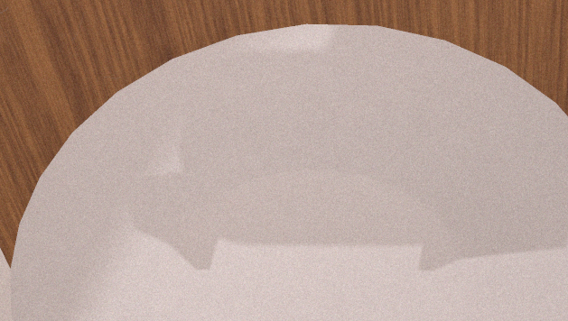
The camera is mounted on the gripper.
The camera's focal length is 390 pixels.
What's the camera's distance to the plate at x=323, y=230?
The plate at x=323, y=230 sits about 0.160 m away.
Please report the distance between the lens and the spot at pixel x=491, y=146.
About 0.142 m.
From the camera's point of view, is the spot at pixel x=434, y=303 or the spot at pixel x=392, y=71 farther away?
Looks like the spot at pixel x=434, y=303.
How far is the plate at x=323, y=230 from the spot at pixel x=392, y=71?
My estimate is 0.067 m.
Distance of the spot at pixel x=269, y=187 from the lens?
Maybe 0.153 m.
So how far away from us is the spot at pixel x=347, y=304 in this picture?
The camera is 0.171 m from the spot at pixel x=347, y=304.
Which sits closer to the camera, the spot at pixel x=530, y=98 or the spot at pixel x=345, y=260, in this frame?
The spot at pixel x=530, y=98 sits closer.
